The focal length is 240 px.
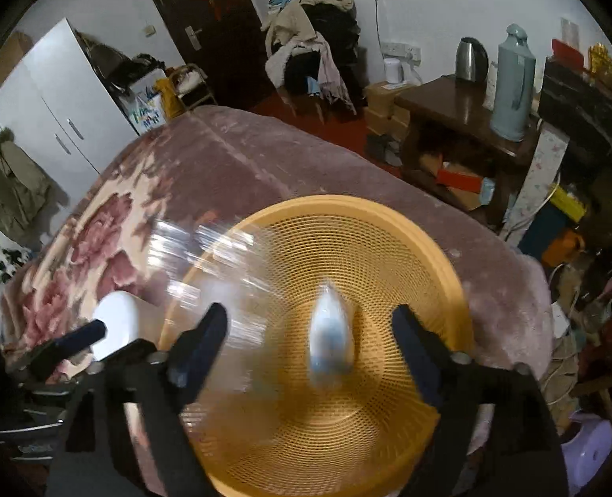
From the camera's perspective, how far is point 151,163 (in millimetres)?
724

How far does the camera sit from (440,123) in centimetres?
64.5

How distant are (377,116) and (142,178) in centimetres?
123.3

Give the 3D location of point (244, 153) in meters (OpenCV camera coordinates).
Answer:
(-0.142, -0.219, 0.520)

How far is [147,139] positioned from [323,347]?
1250mm

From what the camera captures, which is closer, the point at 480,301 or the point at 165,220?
the point at 480,301

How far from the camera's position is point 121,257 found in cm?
49.4

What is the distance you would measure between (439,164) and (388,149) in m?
0.370

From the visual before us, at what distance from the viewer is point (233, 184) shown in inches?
18.22

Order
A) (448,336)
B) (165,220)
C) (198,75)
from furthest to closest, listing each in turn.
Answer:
(198,75) > (165,220) > (448,336)

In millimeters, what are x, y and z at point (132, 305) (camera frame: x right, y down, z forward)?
(-189, 62, 212)

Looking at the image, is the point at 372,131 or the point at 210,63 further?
the point at 210,63

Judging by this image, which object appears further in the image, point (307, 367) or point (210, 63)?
point (210, 63)

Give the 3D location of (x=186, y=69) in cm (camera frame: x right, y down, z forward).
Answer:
(-85.6, -128.1, 123.9)

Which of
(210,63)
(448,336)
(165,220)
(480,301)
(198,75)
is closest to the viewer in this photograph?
(448,336)

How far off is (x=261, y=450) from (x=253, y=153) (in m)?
0.529

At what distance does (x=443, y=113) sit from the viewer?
0.624m

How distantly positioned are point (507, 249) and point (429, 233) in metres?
0.126

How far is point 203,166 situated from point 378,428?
62.3 centimetres

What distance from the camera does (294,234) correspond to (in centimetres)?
26.1

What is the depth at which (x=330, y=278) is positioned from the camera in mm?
271

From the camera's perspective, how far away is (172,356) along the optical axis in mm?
72

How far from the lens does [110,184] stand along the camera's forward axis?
0.812 meters
